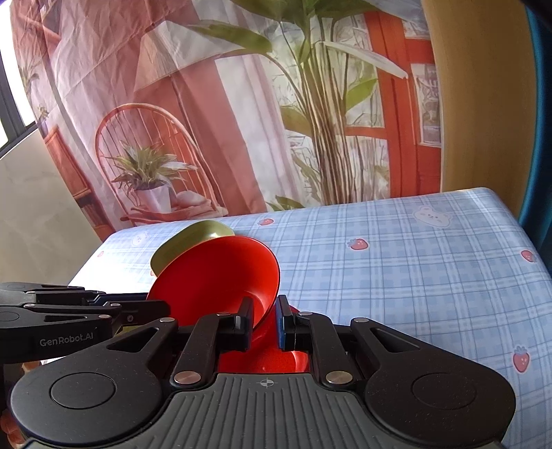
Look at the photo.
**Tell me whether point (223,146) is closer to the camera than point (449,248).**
no

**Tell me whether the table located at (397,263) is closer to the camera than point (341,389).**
no

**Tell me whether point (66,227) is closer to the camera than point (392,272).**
no

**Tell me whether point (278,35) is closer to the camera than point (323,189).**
yes

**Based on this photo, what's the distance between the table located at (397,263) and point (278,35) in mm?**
roughly 406 millimetres

